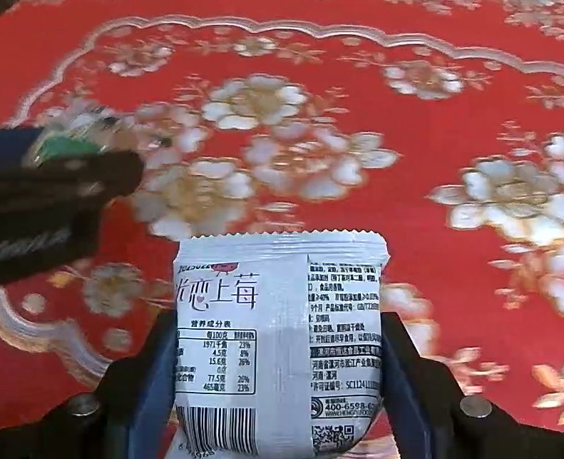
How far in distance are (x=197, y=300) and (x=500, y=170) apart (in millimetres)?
172

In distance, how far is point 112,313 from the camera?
0.182m

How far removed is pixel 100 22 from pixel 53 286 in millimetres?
279

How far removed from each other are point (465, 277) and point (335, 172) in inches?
3.23

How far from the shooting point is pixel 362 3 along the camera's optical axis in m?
0.320

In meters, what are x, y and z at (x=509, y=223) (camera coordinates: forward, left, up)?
(0.189, -0.108, 0.003)

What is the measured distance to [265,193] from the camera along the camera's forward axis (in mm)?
213

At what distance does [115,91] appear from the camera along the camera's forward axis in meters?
0.278

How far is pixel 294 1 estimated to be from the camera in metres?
0.331

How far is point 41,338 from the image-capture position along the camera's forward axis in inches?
6.91

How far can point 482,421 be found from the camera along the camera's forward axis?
0.071m

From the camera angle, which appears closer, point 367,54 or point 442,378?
point 442,378

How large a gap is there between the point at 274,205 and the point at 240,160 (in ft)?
0.120

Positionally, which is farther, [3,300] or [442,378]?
[3,300]

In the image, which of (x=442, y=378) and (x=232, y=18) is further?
(x=232, y=18)

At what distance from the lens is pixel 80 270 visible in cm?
19.5

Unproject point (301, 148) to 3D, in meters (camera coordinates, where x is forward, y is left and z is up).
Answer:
(0.228, -0.010, 0.043)
